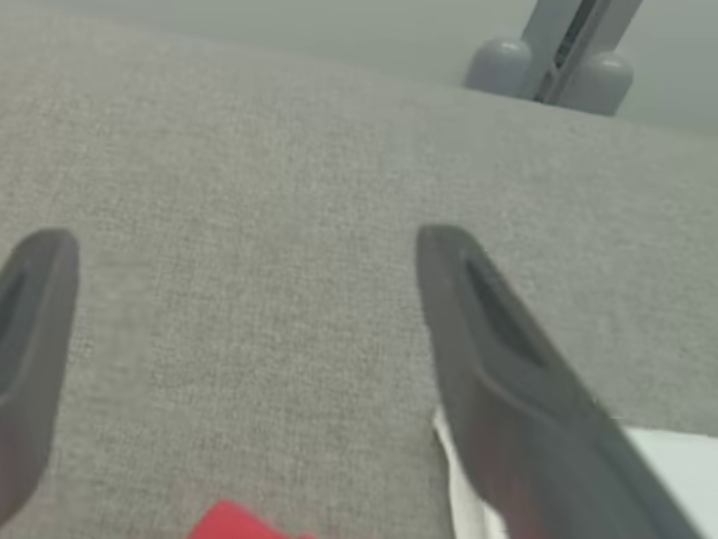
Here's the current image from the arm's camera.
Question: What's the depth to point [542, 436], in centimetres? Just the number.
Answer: 7.9

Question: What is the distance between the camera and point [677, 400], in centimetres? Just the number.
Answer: 24.8

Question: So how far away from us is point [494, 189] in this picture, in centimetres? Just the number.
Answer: 30.0

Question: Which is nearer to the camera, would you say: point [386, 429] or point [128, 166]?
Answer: point [386, 429]

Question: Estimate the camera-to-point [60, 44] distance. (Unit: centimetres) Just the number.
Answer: 30.8

